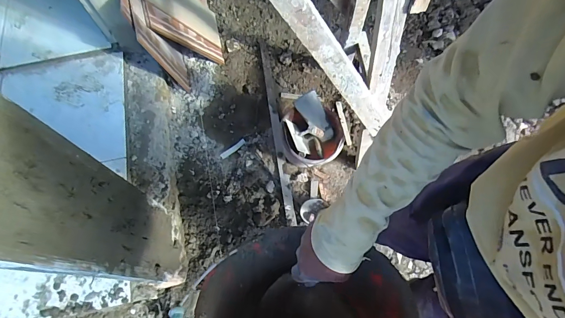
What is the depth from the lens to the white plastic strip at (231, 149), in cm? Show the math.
Edge pixels: (220, 158), (245, 140)
Physical span across the line of sight ~ 12.7 cm
Span in pixels = sqrt((245 - 220)**2 + (158 - 140)**2) = 31 px
Focal length ~ 330 px
Depth = focal length * physical span / span in pixels = 330 * 12.7 / 31 = 135.2 cm
